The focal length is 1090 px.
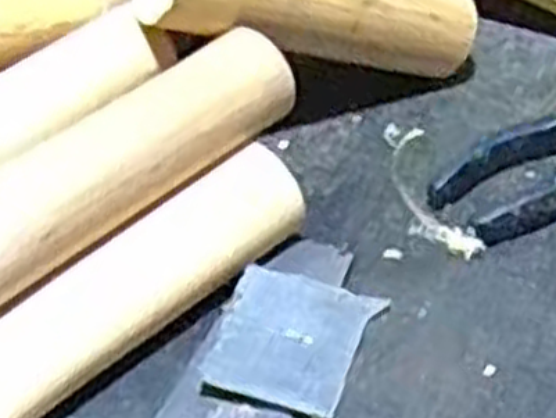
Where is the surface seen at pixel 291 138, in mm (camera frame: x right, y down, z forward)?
(8, -39, 599)

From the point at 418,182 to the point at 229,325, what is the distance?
0.436 ft

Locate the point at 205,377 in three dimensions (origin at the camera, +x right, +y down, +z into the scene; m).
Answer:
(-0.031, 0.073, 0.471)

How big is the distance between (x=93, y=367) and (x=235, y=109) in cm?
13.2

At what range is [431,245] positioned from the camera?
1.711 ft

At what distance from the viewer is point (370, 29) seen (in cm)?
56.5

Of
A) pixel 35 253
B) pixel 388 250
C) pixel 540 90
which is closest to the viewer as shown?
pixel 35 253

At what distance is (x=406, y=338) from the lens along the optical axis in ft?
1.575

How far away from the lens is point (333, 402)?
0.456 m

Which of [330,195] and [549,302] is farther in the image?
[330,195]

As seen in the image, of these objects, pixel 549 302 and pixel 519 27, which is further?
pixel 519 27

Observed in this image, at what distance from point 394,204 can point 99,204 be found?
0.510 feet

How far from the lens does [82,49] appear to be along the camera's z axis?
53.8cm

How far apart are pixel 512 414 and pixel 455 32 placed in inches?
9.20

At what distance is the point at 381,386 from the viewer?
1.508ft

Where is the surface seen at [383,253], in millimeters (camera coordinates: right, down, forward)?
(51, 21, 522)

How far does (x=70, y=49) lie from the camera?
53.7 cm

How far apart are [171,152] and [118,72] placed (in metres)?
0.068

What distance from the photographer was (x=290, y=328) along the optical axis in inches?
19.01

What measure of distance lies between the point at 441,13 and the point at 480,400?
22.6 centimetres

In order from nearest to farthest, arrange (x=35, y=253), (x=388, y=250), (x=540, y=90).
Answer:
(x=35, y=253), (x=388, y=250), (x=540, y=90)

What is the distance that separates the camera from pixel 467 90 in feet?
2.004

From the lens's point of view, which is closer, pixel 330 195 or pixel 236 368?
pixel 236 368
